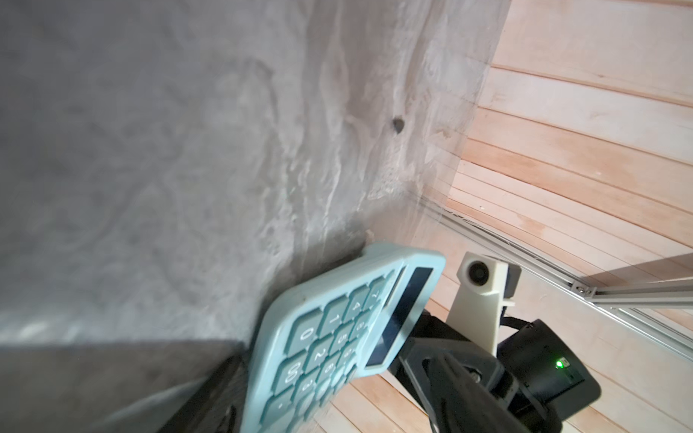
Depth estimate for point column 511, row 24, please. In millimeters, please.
242 millimeters, roughly.
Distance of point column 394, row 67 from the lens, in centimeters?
Estimated at 9.2 centimeters.
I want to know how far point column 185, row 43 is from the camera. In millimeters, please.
It's about 37 millimeters away.
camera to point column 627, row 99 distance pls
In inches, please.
I'd estimate 9.8 inches.
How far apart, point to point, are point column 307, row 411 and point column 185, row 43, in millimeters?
Approximately 146 millimeters.
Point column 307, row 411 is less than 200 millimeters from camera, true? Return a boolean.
true
